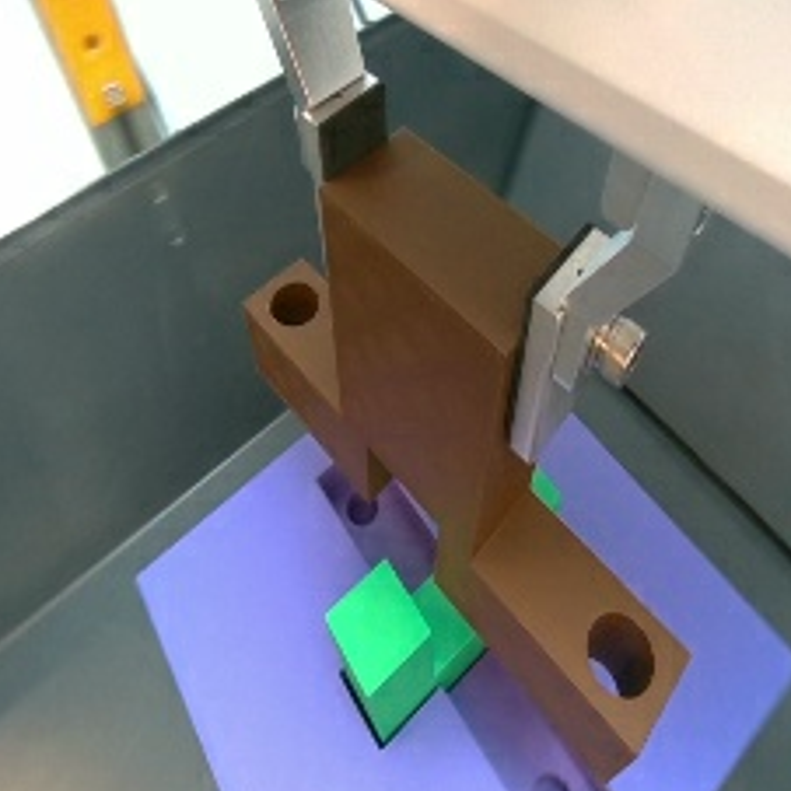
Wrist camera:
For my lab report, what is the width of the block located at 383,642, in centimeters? Something like 3.3 cm.
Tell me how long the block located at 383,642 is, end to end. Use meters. My estimate is 0.053 m.
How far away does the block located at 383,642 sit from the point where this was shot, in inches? That's 8.1 in.
